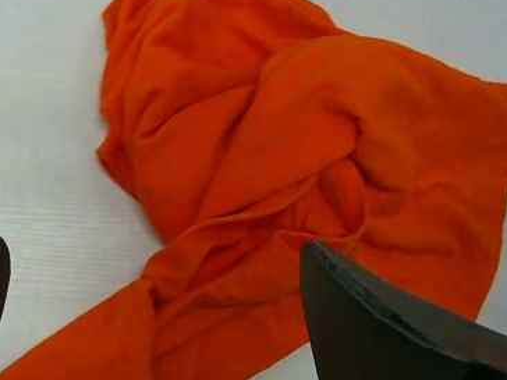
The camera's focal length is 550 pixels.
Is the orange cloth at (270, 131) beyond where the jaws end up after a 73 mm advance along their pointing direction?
yes
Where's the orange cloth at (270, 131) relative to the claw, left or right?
The orange cloth at (270, 131)? right.
